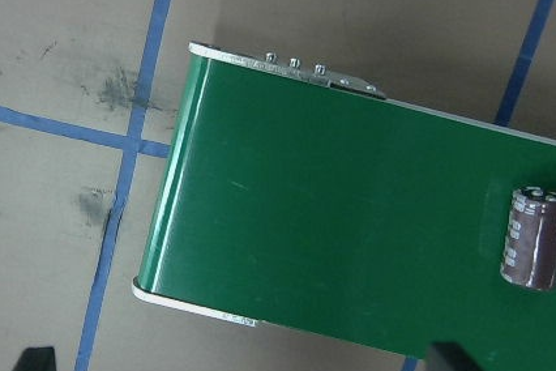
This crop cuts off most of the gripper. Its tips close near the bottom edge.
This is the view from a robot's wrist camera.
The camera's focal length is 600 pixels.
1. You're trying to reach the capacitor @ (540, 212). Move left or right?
right
